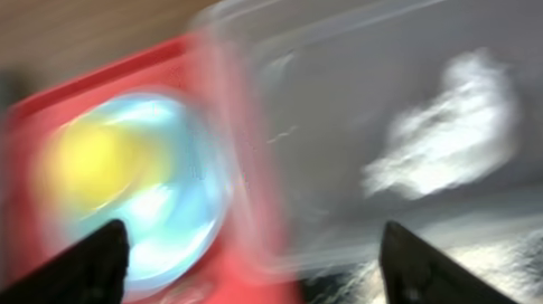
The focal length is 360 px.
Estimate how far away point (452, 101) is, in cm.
28.9
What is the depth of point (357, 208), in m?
0.299
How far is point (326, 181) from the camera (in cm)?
31.1
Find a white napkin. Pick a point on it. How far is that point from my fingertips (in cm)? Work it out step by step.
Where the fingertips would meet: pixel (253, 236), depth: about 9.5 cm
White napkin: pixel (449, 132), depth: about 28.6 cm
Ahead = object depth - fingertip depth = 28.6 - 9.5 = 19.1 cm
Right of the fingertips: about 15.4 cm
Down from the fingertips: about -1.2 cm
Total distance = sqrt(ahead^2 + right^2 + down^2) = sqrt(19.1^2 + 15.4^2 + (-1.2)^2) = 24.6 cm
